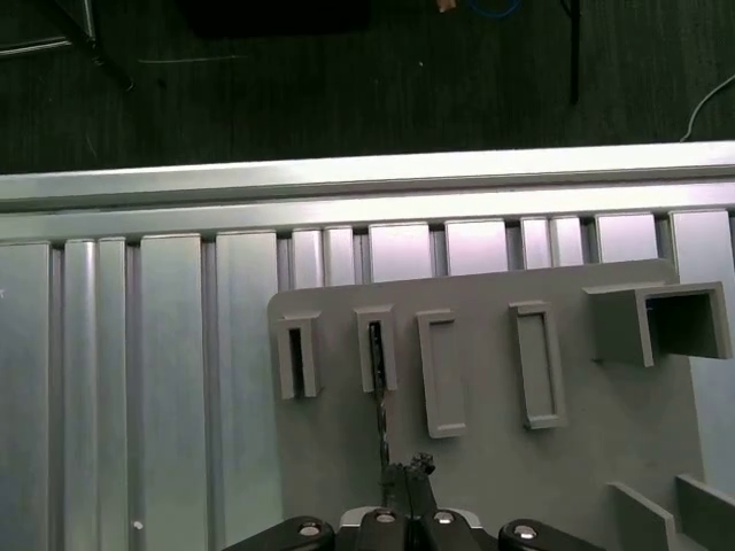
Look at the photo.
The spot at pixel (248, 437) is 0 cm above the table.
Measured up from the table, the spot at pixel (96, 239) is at 0 cm.
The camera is 23 cm above the table.
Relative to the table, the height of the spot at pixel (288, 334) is 3 cm.
